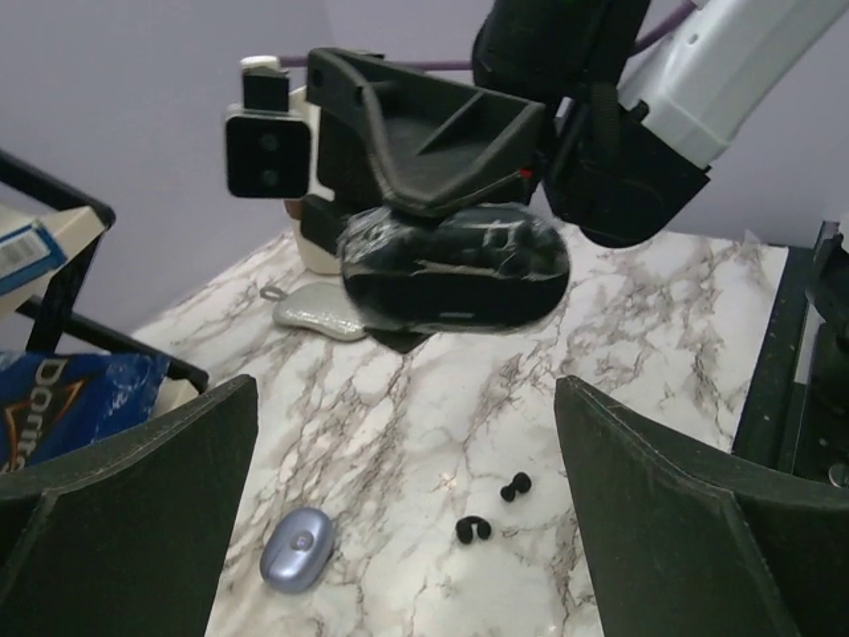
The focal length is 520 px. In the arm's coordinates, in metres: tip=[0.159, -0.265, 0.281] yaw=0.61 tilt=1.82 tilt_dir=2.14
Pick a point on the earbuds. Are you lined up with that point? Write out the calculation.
Earbuds: at (451, 266)
Going straight down, the gripper lands: below the image
Gap right in the image ≈ 0.019 m
Gap up in the image ≈ 0.013 m
Image right, in the arm's axes = (cos(yaw), sin(yaw)) = (cos(0.61), sin(0.61)) = (0.820, 0.573)
Image up, in the arm's axes = (-sin(yaw), cos(yaw)) = (-0.573, 0.820)
Move = gap right × image right + gap up × image up = 0.019 × (0.820, 0.573) + 0.013 × (-0.573, 0.820) = (0.008, 0.022) m
Target = tip + move = (0.159, -0.265) + (0.008, 0.022) = (0.167, -0.243) m
Distance to move = √(0.008² + 0.022²) = 0.023 m
Lined up (within 0.02 m)? 0.023 ≥ 0.02, so no
